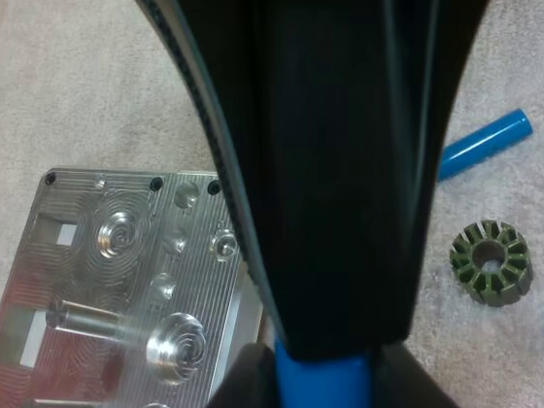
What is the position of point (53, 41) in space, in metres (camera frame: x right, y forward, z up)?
(-0.212, 0.593, 0.159)

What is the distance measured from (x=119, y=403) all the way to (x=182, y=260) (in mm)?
91

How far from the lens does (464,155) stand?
36.5 cm

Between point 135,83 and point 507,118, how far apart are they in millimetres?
317

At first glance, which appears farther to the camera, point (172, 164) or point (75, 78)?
point (75, 78)

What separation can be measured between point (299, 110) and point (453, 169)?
12.79 inches

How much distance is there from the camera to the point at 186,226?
0.379m

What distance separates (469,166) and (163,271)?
0.667ft

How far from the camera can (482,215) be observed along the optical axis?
14.19 inches

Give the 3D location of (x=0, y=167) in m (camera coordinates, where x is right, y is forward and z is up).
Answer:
(-0.250, 0.563, 0.034)

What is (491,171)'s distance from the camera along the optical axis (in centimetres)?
36.7

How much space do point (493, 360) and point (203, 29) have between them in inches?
12.59

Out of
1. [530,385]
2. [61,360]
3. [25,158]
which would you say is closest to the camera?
[530,385]

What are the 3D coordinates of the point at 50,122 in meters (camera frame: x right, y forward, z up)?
(-0.203, 0.555, 0.074)

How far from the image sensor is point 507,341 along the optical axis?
33.1 cm

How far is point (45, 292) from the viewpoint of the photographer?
1.342 ft

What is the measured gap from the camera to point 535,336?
1.068ft

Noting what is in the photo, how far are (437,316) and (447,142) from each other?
115 mm

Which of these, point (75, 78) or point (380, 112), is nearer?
point (380, 112)

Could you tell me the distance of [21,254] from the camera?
1.413ft

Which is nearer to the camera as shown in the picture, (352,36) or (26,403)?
(352,36)

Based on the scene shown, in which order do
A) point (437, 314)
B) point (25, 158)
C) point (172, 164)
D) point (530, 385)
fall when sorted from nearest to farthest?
point (530, 385) < point (437, 314) < point (172, 164) < point (25, 158)

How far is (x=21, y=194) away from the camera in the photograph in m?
0.538
